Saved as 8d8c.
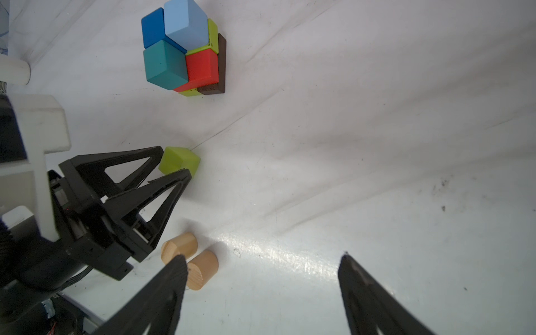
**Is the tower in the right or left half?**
left

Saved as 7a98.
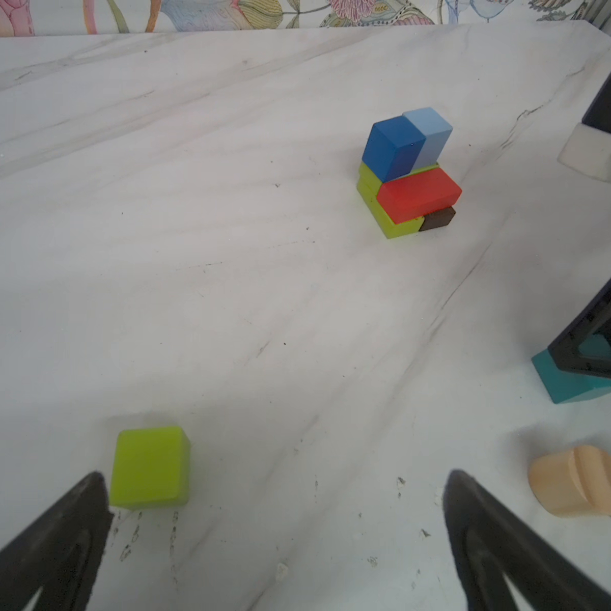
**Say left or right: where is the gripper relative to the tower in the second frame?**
left

